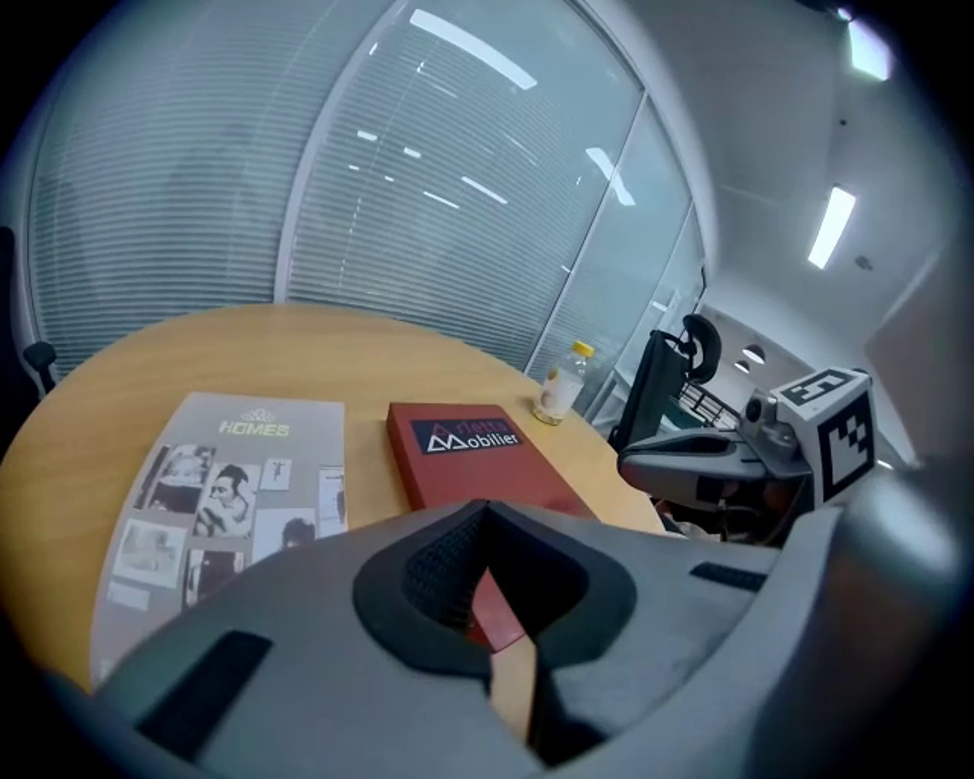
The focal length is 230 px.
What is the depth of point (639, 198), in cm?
93.4
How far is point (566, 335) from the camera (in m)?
1.255
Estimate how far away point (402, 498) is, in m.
0.194
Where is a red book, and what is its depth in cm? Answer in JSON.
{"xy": [454, 452], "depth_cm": 22.7}
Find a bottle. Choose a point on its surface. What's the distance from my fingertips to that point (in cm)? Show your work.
Where the fingertips would meet: at (502, 494), depth ≈ 11.0 cm
Bottle: at (566, 379), depth ≈ 40.6 cm
Ahead = object depth - fingertip depth = 40.6 - 11.0 = 29.6 cm
Right of the fingertips ≈ 13.9 cm
Down from the fingertips ≈ -7.1 cm
Straight-line distance = √(ahead² + right² + down²) = √(29.6² + 13.9² + (-7.1)²) = 33.5 cm
